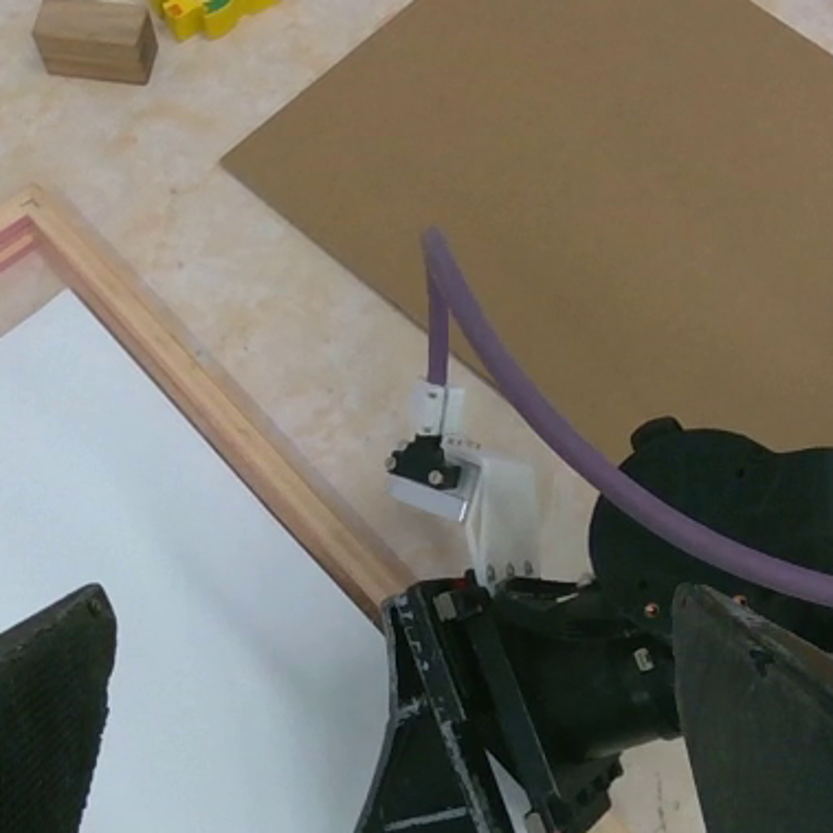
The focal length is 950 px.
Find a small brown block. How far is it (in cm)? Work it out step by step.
Position in the image: (95, 38)
Edge pixels: (33, 33), (155, 46)
Size in pixels = √((155 - 33)² + (46 - 33)²) = 123 px
Real size ≈ 6.7 cm
Depth = focal length · real size / size in pixels = 950 · 6.7 / 123 = 51.7 cm
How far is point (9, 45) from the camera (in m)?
0.555
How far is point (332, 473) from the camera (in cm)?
46.9
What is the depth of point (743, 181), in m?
0.531
